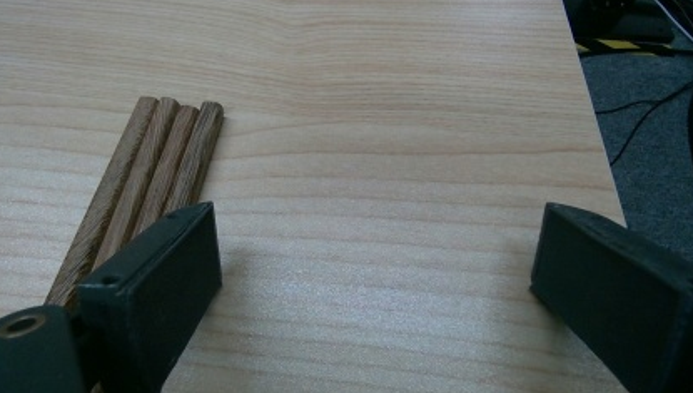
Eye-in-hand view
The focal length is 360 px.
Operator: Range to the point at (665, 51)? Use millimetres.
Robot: 964 millimetres
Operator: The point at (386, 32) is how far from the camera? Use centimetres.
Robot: 14.6 centimetres
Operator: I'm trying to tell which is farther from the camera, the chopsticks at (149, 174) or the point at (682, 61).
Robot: the point at (682, 61)
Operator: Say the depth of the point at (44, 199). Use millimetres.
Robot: 111 millimetres
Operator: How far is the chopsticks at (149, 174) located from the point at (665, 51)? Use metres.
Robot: 1.302 metres
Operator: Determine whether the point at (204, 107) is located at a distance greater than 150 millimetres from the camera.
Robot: no
